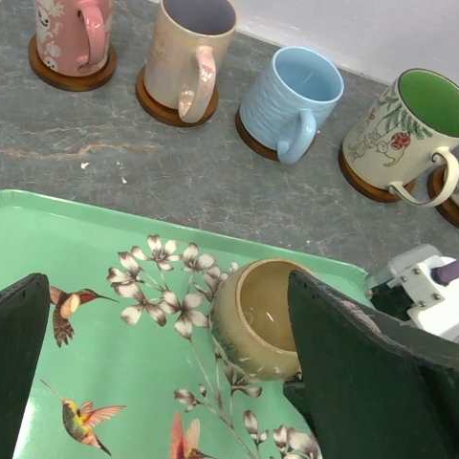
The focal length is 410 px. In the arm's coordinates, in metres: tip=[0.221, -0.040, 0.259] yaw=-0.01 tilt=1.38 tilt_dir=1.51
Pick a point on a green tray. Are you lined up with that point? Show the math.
Green tray: at (141, 368)
Going straight down, the gripper lands at: (108, 382)
Gap right in the image ≈ 0.028 m
Gap up in the image ≈ 0.012 m
Image right, in the arm's axes = (cos(yaw), sin(yaw)) = (cos(-0.01), sin(-0.01)) = (1.000, -0.010)
Image up, in the arm's axes = (-sin(yaw), cos(yaw)) = (0.010, 1.000)
Move = gap right × image right + gap up × image up = 0.028 × (1.000, -0.010) + 0.012 × (0.010, 1.000) = (0.028, 0.012) m
New position = tip + move = (0.221, -0.040) + (0.028, 0.012) = (0.249, -0.028) m
Distance to move = √(0.028² + 0.012²) = 0.030 m
Lined up (within 0.02 m)? 0.030 ≥ 0.02, so no
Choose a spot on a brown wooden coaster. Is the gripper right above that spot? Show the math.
Brown wooden coaster: at (68, 83)
Going straight down, the gripper lands at: (108, 382)
Gap right in the image ≈ -0.070 m
Gap up in the image ≈ 0.338 m
Image right, in the arm's axes = (cos(yaw), sin(yaw)) = (cos(-0.01), sin(-0.01)) = (1.000, -0.010)
Image up, in the arm's axes = (-sin(yaw), cos(yaw)) = (0.010, 1.000)
Move = gap right × image right + gap up × image up = -0.070 × (1.000, -0.010) + 0.338 × (0.010, 1.000) = (-0.067, 0.339) m
New position = tip + move = (0.221, -0.040) + (-0.067, 0.339) = (0.154, 0.299) m
Distance to move = √((-0.067)² + 0.339²) = 0.346 m
Lined up (within 0.02 m)? 0.346 ≥ 0.02, so no
